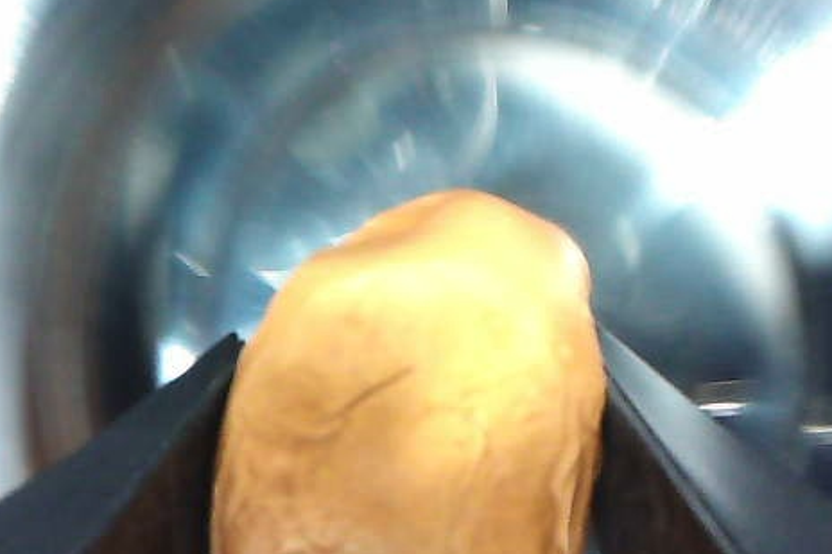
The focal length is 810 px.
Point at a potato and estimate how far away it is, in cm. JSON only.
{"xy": [409, 440], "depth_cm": 8.1}
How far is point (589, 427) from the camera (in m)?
0.096
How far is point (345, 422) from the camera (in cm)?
8.4
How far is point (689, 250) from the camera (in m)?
0.130
